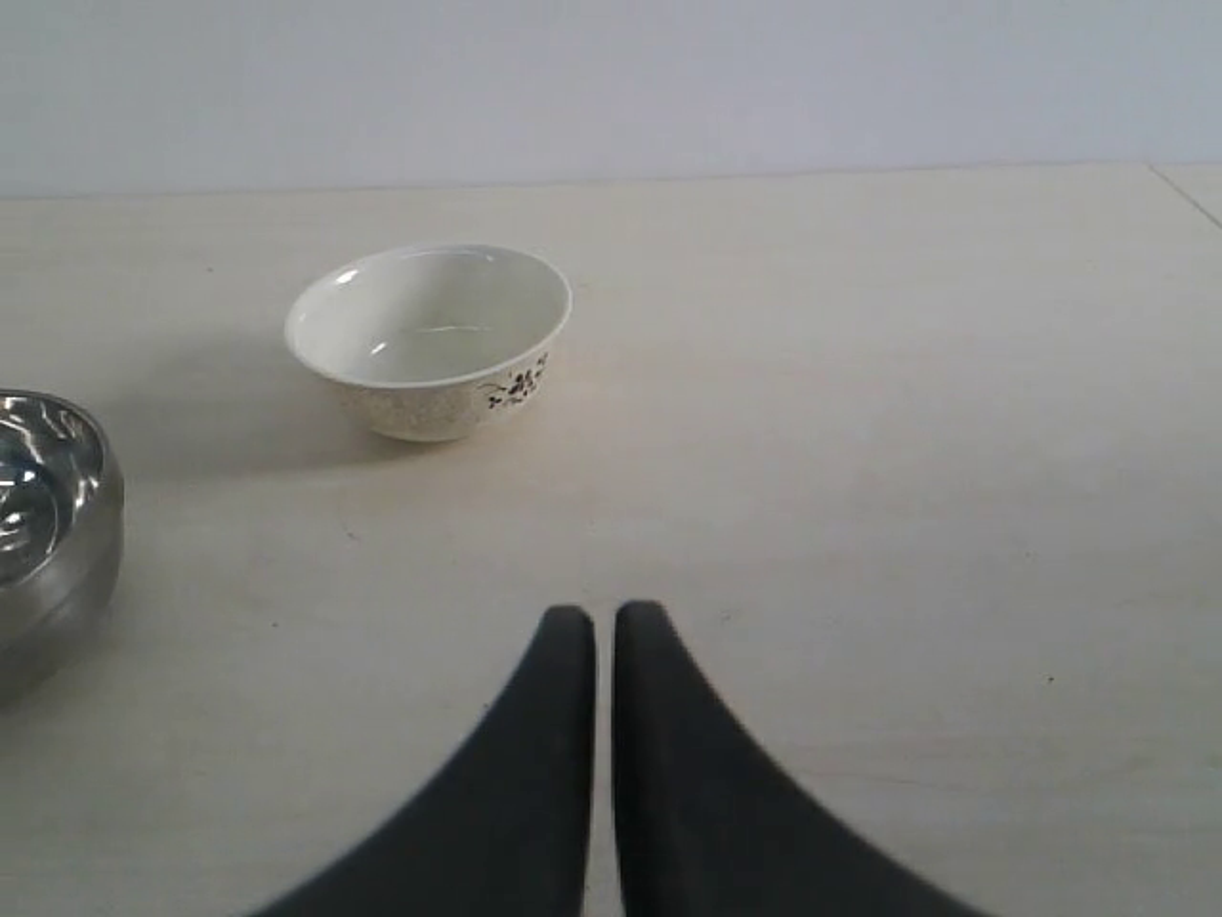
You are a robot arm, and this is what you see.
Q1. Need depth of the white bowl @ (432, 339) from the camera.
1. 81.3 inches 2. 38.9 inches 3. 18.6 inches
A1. 3. 18.6 inches

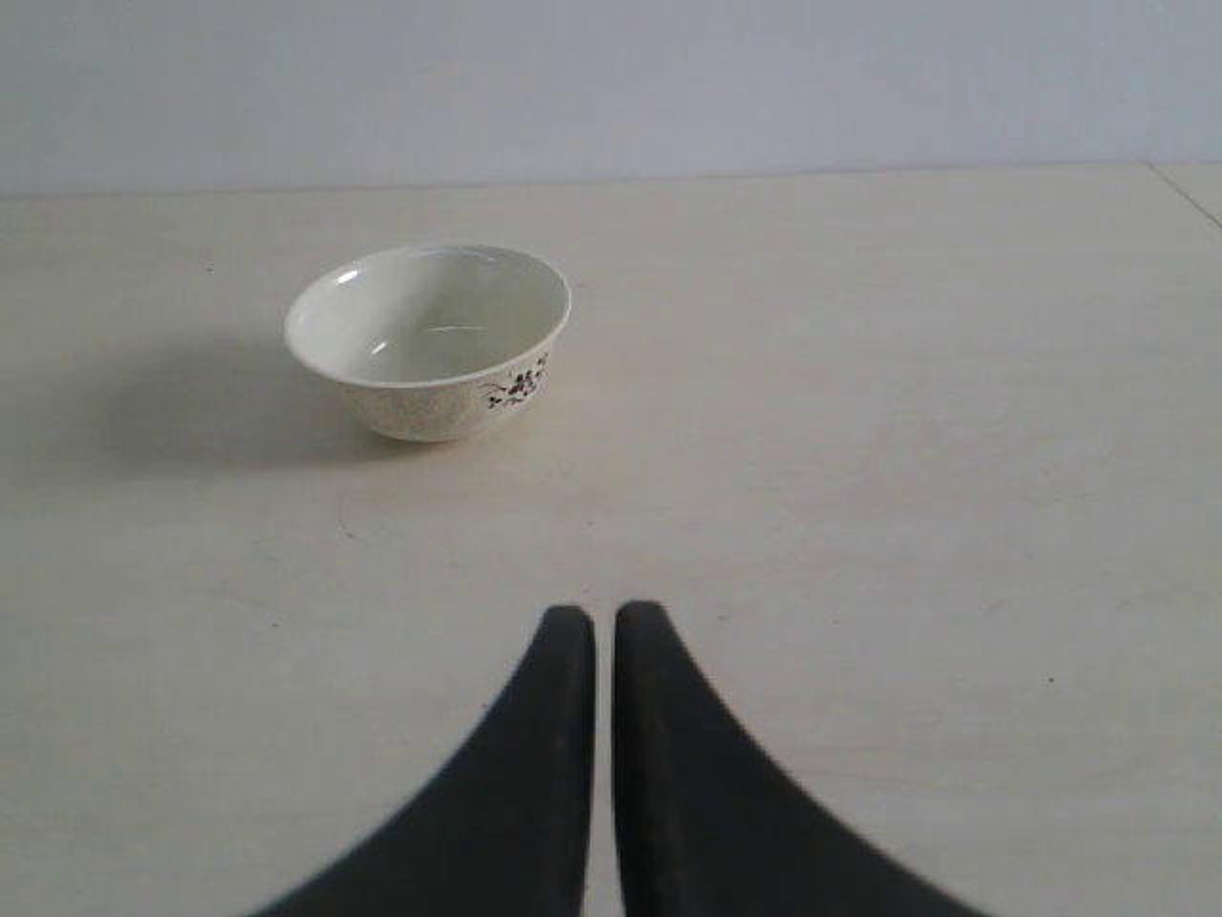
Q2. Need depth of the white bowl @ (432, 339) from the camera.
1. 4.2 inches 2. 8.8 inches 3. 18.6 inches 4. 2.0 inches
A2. 3. 18.6 inches

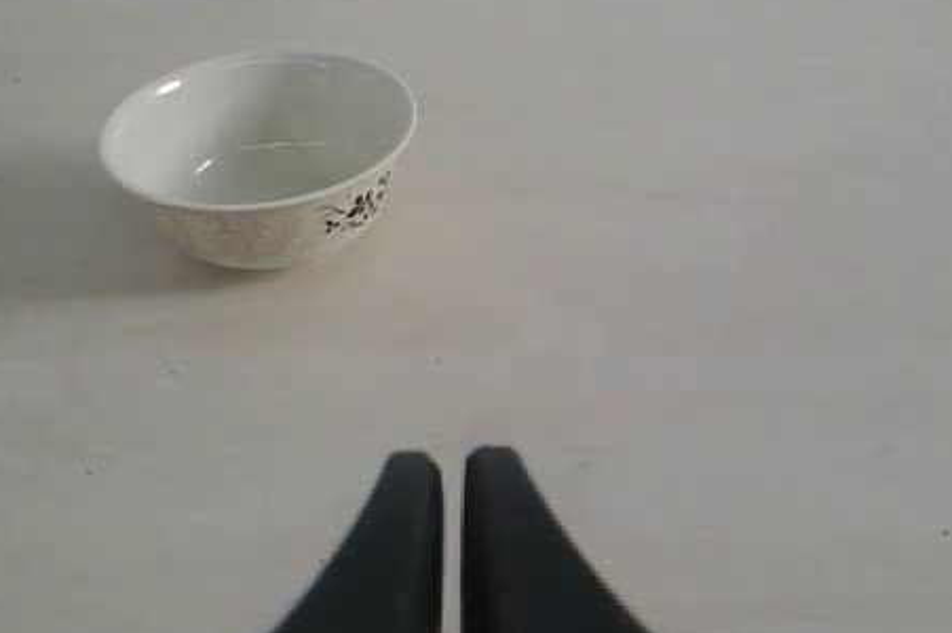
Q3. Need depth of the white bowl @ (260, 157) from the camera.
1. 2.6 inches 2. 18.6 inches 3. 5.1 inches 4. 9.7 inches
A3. 2. 18.6 inches

